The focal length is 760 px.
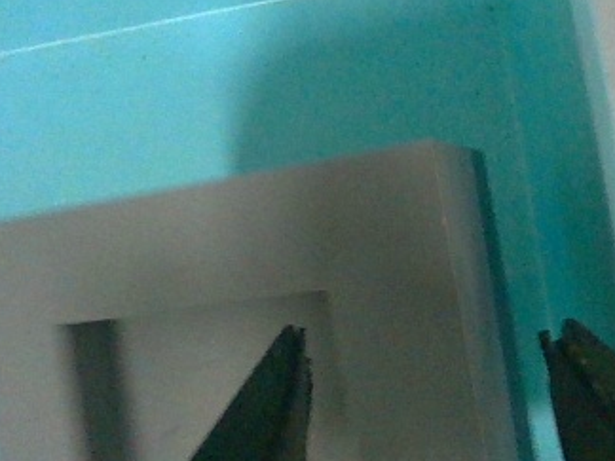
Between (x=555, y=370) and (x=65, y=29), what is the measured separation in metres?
0.223

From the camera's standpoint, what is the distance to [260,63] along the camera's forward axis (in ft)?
0.835

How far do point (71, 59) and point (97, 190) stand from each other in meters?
0.050

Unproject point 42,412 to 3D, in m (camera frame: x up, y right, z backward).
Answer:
(-0.036, -0.053, -0.156)

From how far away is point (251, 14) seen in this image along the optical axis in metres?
0.258

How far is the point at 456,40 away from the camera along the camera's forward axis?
0.238 metres

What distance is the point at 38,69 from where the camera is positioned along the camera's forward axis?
0.276m

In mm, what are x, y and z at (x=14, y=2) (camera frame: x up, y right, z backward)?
(75, -96, -245)

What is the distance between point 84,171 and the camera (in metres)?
0.267

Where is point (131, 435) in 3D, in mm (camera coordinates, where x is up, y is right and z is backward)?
(-42, -36, -162)

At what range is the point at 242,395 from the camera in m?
0.087

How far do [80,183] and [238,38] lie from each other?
0.245 feet

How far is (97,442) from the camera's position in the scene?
156mm

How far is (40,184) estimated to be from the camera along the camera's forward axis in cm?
27.1

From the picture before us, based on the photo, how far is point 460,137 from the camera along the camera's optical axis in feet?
0.769

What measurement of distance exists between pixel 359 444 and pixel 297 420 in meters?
0.046
